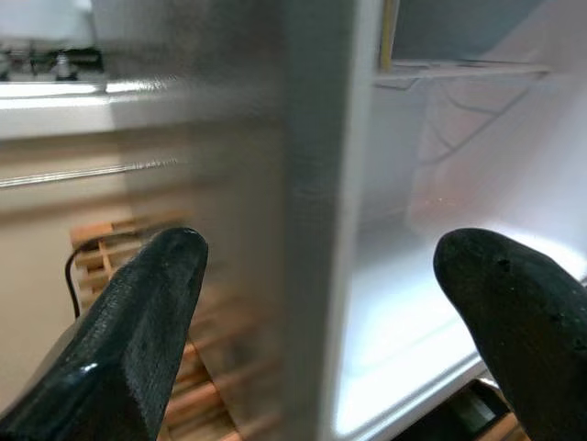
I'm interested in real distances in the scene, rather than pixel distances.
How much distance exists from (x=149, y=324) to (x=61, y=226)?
0.492 meters

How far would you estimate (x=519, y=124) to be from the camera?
0.417 m

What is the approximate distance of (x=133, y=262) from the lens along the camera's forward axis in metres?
0.075

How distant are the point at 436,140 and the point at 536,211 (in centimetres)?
14.2

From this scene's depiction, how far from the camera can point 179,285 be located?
80 millimetres

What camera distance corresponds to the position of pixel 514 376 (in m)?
0.075

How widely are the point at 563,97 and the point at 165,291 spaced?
1.505ft

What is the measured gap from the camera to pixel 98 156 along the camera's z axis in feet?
1.525

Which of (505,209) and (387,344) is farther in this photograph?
(505,209)

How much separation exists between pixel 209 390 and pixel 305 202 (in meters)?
0.241

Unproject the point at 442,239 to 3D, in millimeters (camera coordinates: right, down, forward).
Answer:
(40, 6, 97)

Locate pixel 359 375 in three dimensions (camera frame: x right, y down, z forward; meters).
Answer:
(0.048, 0.112, 0.258)

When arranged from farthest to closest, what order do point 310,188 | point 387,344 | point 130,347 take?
point 387,344 > point 310,188 > point 130,347

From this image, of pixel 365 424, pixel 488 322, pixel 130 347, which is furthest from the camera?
pixel 365 424

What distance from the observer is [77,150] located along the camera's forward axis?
1.476 ft

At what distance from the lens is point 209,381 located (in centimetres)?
30.9

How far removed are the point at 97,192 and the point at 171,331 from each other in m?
0.468

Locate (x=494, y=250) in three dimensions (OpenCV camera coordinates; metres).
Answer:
(0.044, 0.007, 0.080)

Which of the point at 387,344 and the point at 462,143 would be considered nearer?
the point at 387,344

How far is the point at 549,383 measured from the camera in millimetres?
67

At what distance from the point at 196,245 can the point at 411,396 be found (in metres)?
0.219

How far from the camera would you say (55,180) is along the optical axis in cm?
45.1

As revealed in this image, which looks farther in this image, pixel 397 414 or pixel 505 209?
pixel 505 209
